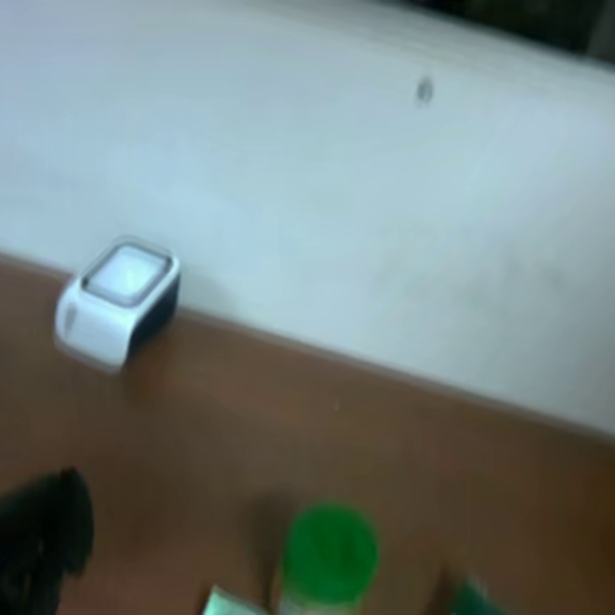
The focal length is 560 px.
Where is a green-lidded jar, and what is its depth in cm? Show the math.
Position in the image: (330, 554)
Endpoints: (284, 559), (376, 559)
Apparent span = 376 - 284 = 92 px
Real span ≈ 6.3 cm
Depth = focal length × real span / apparent span = 560 × 6.3 / 92 = 38.3 cm
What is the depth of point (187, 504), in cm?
47.9
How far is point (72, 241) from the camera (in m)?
0.694
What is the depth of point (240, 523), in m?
0.475
